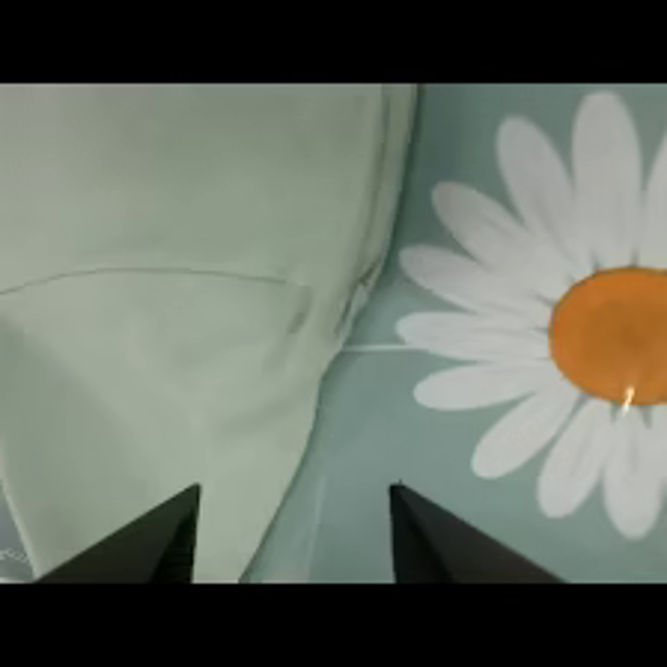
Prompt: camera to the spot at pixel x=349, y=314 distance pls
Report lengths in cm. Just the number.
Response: 21.9

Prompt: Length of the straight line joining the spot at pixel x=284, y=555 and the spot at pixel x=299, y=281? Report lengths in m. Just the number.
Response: 0.128

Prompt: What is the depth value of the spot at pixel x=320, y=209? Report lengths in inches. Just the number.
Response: 8.1

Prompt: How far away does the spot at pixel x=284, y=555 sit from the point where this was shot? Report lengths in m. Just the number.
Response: 0.290

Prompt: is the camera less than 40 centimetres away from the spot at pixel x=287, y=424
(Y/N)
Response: Y.

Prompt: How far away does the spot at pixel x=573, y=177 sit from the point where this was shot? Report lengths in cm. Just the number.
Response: 17.3

